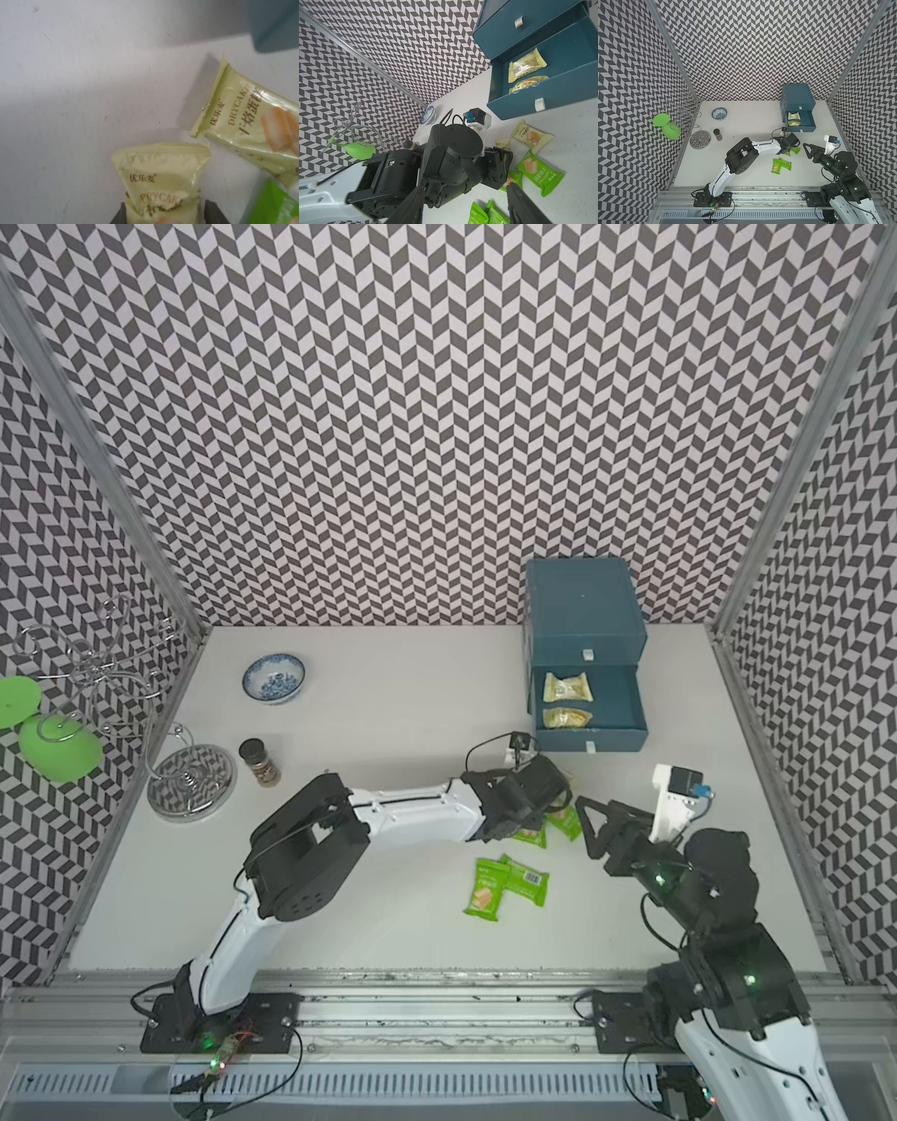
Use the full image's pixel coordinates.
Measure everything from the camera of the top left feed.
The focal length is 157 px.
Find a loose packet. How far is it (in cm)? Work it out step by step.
Position in the image: (258, 124)
Edge pixels: (242, 157), (276, 94)
Apparent size = √((276 − 242)² + (157 − 94)²) = 72 px
Real size ≈ 4.5 cm
Distance from the camera = focal length × real size / apparent size = 157 × 4.5 / 72 = 9.8 cm
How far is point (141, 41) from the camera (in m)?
0.12
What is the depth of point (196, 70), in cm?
12.2
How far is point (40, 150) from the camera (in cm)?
11.0
